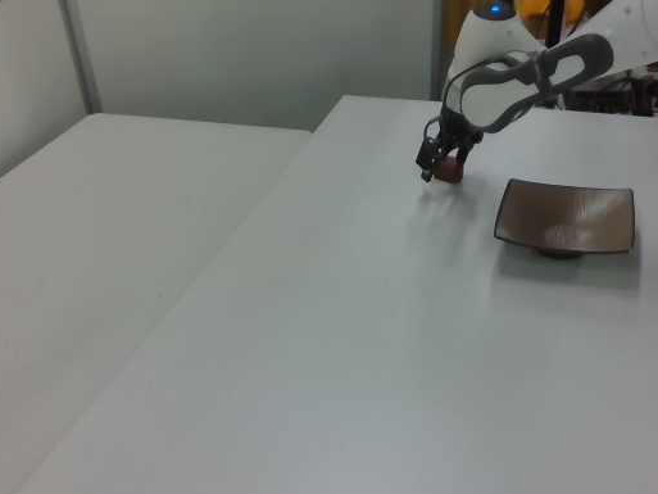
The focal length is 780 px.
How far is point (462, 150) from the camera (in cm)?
153.3
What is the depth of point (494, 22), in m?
1.237
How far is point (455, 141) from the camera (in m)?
1.446
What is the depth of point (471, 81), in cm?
122.3
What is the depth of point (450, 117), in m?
1.399
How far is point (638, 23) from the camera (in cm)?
104.4
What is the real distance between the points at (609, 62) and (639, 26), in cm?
5.7
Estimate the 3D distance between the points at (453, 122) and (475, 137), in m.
0.131
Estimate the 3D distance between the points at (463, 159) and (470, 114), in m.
0.305
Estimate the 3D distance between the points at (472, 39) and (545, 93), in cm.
18.7
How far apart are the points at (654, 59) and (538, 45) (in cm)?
22.2
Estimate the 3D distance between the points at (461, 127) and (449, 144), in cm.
5.3
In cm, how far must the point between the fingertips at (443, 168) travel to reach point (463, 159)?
4.6
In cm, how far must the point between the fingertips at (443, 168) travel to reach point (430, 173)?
5.3
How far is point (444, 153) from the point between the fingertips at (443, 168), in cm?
8.0
